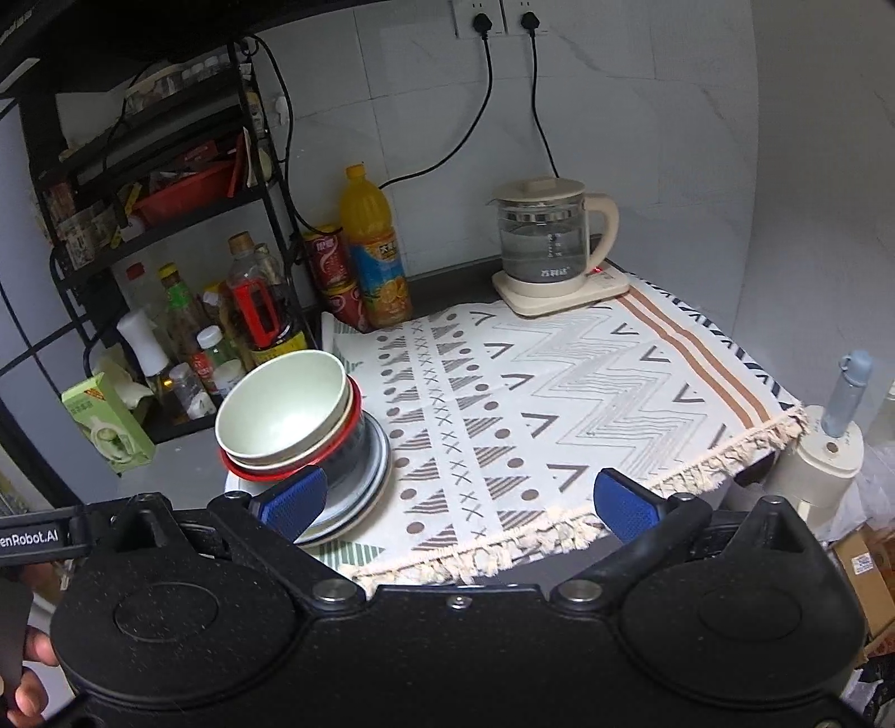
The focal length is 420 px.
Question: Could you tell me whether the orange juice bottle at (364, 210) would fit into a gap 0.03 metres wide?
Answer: no

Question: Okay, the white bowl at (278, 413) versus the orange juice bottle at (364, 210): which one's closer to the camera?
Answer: white bowl

